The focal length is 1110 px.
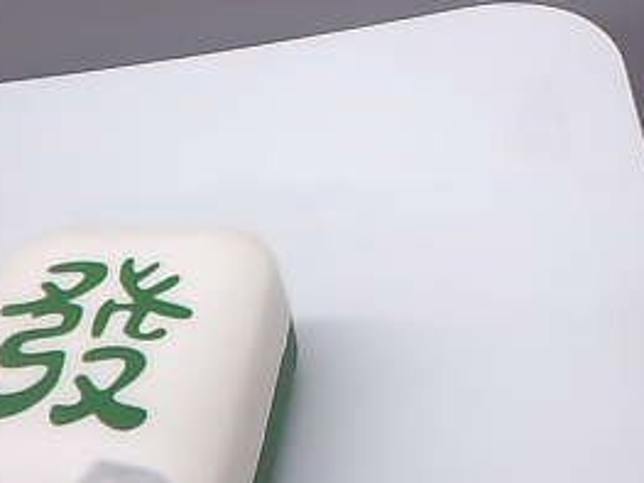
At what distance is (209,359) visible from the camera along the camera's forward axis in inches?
11.64

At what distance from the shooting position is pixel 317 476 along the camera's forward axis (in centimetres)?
33.5

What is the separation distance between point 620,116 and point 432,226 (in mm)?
87

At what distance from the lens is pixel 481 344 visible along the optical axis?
35.6cm

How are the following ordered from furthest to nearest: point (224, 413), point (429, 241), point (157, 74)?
point (157, 74) → point (429, 241) → point (224, 413)

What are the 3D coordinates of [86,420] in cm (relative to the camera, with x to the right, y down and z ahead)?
(-5.8, 4.4, 28.6)

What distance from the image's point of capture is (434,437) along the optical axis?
13.24 inches

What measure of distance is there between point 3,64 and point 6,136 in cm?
46.3

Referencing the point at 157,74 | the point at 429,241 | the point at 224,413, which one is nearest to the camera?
the point at 224,413

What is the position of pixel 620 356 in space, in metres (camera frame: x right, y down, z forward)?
(0.091, 0.035, 0.343)

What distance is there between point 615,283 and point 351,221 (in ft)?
0.313

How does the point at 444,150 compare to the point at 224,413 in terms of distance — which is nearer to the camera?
the point at 224,413

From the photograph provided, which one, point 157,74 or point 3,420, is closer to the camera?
point 3,420

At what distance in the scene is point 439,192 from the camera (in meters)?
0.404

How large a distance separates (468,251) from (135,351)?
132 mm

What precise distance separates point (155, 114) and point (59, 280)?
0.502ft

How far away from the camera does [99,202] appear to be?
0.430m

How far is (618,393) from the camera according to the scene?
0.335 meters

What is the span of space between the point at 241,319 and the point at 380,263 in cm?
9.1

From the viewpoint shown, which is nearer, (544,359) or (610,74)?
(544,359)

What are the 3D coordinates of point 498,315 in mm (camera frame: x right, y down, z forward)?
(57, 23, 362)

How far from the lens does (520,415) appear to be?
0.336m

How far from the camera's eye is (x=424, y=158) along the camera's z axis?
41.8cm
